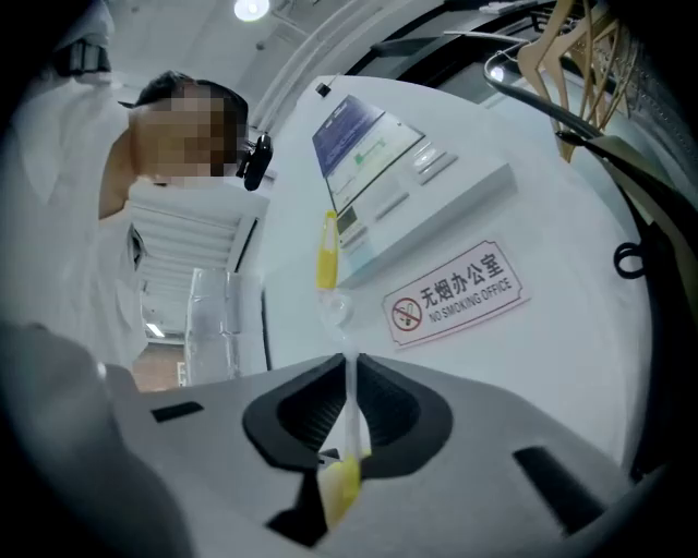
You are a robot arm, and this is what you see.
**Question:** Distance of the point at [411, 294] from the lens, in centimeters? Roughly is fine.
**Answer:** 31 centimeters

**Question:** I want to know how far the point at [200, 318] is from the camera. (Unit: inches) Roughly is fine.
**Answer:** 23 inches

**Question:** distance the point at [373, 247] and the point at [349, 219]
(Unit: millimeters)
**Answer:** 105 millimeters

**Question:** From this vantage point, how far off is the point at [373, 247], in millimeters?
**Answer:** 335 millimeters

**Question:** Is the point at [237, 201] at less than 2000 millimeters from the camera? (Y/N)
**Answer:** Y

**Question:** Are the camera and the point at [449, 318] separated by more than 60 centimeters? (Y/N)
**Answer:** N

